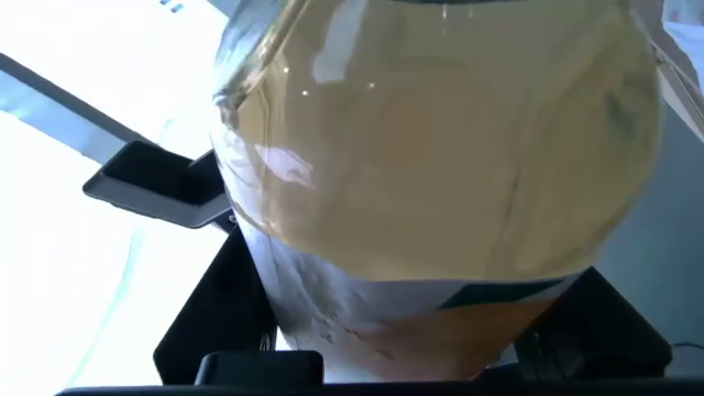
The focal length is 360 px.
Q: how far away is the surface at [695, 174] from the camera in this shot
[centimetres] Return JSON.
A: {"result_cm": 120.9}
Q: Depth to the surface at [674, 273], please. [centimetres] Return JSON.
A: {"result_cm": 107.7}
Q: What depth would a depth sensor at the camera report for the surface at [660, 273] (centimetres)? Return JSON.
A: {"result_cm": 110.5}
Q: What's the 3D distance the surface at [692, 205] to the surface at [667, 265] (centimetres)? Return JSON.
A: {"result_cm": 23.1}
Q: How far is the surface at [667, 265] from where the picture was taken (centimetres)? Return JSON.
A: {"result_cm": 110.3}
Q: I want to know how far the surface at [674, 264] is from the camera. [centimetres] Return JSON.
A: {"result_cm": 108.9}
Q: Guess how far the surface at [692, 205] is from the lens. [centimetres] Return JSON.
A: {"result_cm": 115.4}
